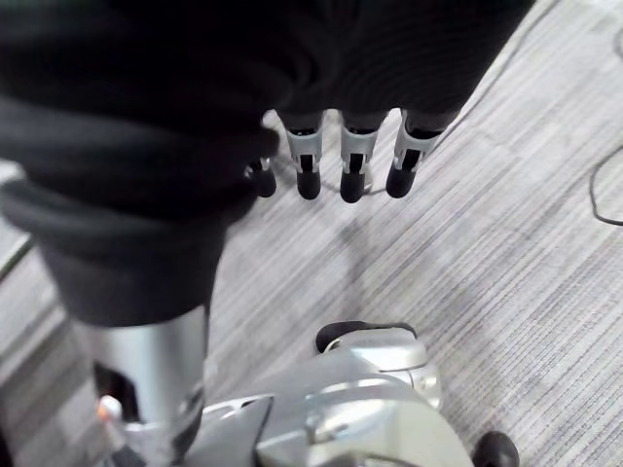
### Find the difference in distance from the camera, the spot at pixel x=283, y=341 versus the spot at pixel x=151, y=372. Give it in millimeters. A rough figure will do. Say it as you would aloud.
Five hundred nineteen millimetres

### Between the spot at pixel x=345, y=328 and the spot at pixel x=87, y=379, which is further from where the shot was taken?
The spot at pixel x=87, y=379

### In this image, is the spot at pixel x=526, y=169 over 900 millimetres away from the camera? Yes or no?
No

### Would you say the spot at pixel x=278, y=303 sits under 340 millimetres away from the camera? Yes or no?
No

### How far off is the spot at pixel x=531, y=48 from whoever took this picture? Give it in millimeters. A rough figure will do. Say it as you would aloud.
Six hundred forty-eight millimetres

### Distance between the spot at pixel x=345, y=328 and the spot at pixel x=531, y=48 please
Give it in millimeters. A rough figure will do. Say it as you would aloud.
Seven hundred forty-one millimetres

